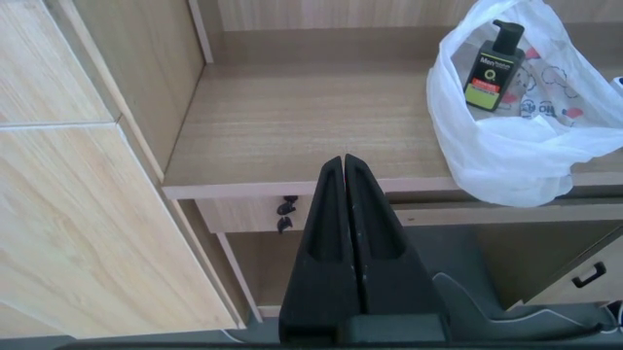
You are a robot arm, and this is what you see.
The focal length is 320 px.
Point (379,40) appears at a camera distance of 64.3 centimeters.
Point (521,55) appears at a camera distance of 47.2 centimeters.
Point (543,295) appears at a camera distance of 81.4 centimeters.
Point (311,111) appears at a camera distance of 51.6 centimeters.
Point (39,334) appears at a camera distance of 73.6 centimeters.
Point (164,120) appears at a camera distance of 43.8 centimeters.
The actual distance between point (311,111) and point (543,295) is close to 79.0 centimeters.
The estimated distance from point (379,40) to point (164,120) is 44.9 centimeters.
